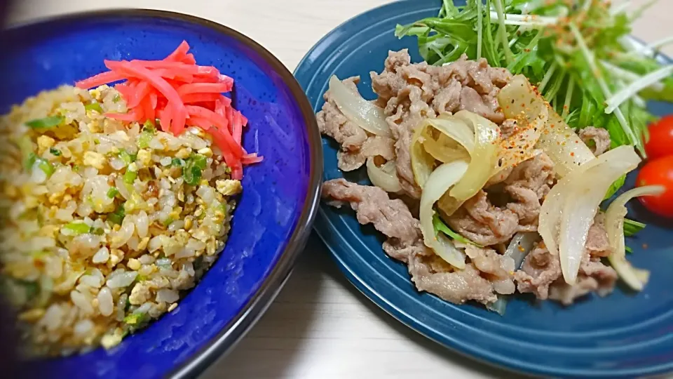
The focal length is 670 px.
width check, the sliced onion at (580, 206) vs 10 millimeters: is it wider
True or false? true
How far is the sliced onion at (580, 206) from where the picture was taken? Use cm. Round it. about 28 centimeters
